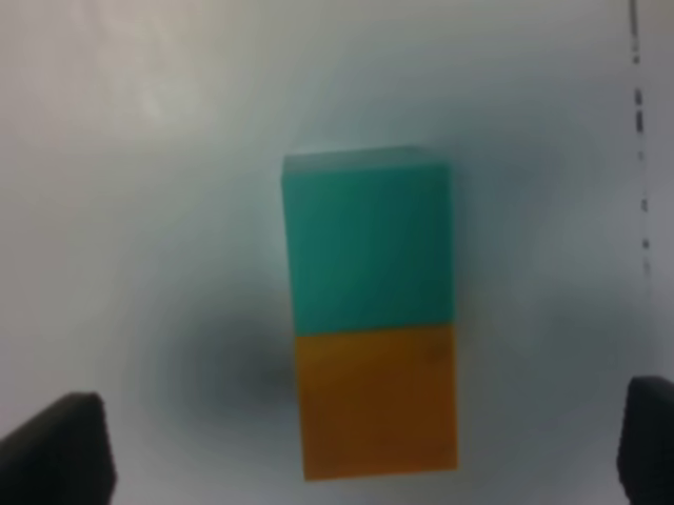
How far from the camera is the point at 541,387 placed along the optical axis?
0.699 ft

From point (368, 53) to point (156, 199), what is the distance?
7.4 cm

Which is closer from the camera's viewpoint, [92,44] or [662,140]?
[92,44]

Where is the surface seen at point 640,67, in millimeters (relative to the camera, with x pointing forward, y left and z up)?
(192, -92, 57)

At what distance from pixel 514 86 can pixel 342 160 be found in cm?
6.1

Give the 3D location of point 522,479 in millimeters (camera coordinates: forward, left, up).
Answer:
(221, -65, -77)

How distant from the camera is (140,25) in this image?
0.17 metres

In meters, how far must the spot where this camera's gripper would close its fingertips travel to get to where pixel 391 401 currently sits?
0.05

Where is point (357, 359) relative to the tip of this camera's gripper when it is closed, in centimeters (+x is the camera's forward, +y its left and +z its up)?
(4.2, -0.1, 0.4)

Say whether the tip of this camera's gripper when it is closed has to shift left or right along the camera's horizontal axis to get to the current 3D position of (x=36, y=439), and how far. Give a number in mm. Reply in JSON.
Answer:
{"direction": "left", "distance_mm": 50}

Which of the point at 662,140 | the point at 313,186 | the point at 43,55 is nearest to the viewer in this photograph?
the point at 313,186

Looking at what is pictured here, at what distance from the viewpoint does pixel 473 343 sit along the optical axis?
20.7cm

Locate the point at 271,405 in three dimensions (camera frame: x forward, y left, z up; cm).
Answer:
(20.4, 2.0, -4.8)

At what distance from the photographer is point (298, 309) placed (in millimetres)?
157

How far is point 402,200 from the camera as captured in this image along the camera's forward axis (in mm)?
153

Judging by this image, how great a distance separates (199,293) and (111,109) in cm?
5.8

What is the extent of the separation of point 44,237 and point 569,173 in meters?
0.16

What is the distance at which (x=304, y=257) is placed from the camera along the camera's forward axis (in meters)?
0.15

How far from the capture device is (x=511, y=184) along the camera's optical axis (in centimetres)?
19.7

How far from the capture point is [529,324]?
20.7 cm

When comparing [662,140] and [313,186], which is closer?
[313,186]

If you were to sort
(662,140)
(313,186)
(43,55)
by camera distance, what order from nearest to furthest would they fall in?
(313,186) < (43,55) < (662,140)

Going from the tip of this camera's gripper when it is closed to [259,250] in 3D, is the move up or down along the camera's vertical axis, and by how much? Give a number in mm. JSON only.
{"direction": "up", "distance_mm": 32}

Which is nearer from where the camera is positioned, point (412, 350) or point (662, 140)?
point (412, 350)

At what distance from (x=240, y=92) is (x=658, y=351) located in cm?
16.0

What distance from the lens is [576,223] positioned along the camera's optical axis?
0.20m
